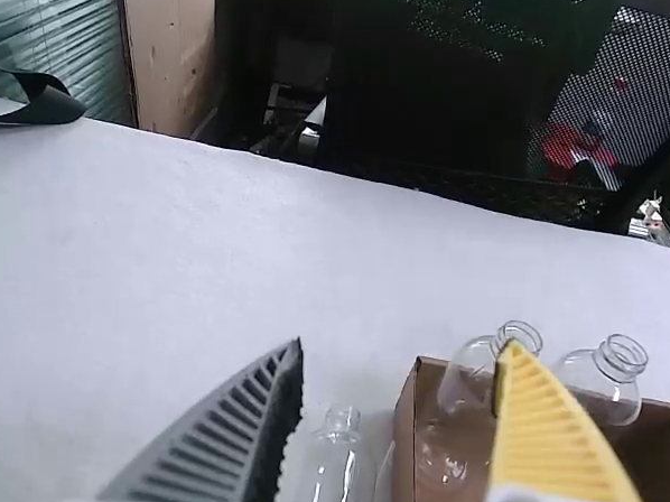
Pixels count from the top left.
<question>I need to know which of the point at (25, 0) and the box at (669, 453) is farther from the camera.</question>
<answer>The point at (25, 0) is the more distant one.</answer>
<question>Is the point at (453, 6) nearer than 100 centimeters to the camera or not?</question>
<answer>yes</answer>
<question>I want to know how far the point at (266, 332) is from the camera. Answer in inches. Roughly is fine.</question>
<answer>About 12 inches.</answer>
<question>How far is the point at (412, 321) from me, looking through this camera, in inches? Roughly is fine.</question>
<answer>Its depth is about 13 inches.</answer>
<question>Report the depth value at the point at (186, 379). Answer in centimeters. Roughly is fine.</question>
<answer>Looks like 28 centimeters.</answer>
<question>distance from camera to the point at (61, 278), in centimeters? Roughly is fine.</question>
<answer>It's 33 centimeters away.</answer>
